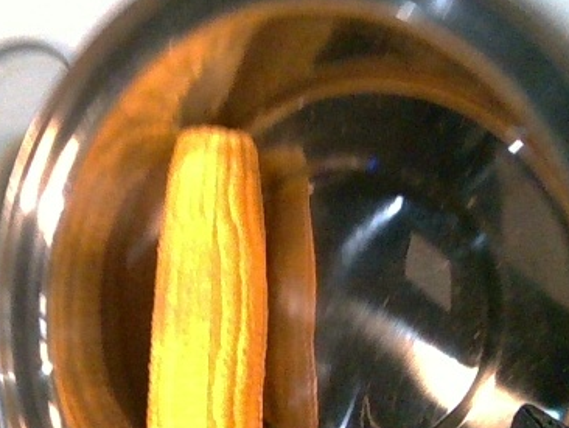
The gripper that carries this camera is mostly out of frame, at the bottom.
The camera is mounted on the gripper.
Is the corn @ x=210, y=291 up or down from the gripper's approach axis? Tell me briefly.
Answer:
It's down.
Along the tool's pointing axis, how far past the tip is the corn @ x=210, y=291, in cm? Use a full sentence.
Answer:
The forward distance from the fingertips along the approach axis to the corn @ x=210, y=291 is 13.1cm.
